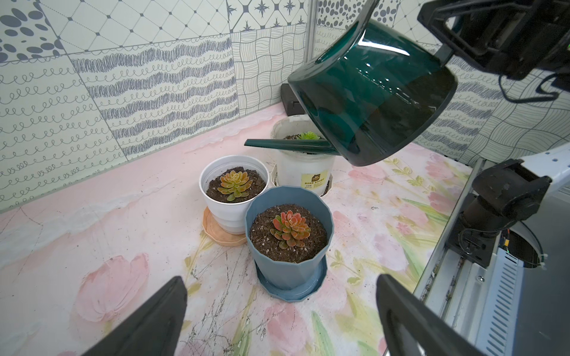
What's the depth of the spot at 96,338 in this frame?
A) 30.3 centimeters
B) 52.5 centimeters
A
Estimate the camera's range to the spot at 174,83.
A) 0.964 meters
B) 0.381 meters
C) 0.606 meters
C
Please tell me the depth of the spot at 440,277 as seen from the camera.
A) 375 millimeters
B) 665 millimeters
A
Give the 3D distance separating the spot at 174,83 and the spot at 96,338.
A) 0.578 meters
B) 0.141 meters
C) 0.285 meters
A
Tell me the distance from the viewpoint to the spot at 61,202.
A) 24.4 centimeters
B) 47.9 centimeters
B
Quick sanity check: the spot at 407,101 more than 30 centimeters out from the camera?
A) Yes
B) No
B
